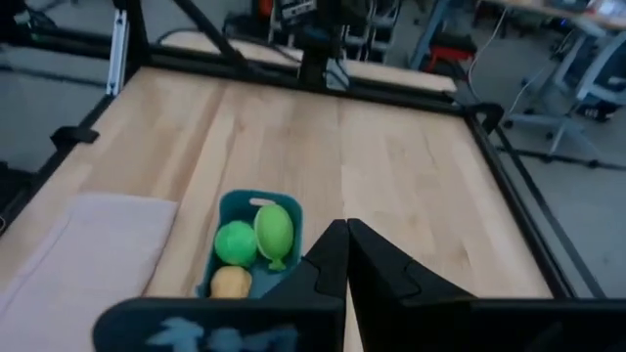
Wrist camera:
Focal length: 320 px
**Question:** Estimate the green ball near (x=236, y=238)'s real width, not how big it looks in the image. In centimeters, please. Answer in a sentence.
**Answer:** The green ball near (x=236, y=238) measures 5 centimeters across.

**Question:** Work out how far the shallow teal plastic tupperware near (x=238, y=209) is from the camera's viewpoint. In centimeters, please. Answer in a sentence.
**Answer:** Measured from the camera, the shallow teal plastic tupperware near (x=238, y=209) is 40 centimeters away.

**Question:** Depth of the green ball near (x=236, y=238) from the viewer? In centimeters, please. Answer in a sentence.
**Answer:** The camera is separated from the green ball near (x=236, y=238) by 35 centimeters.

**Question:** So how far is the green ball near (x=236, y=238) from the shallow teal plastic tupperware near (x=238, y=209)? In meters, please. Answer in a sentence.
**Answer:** The green ball near (x=236, y=238) and the shallow teal plastic tupperware near (x=238, y=209) are 0.06 meters apart.

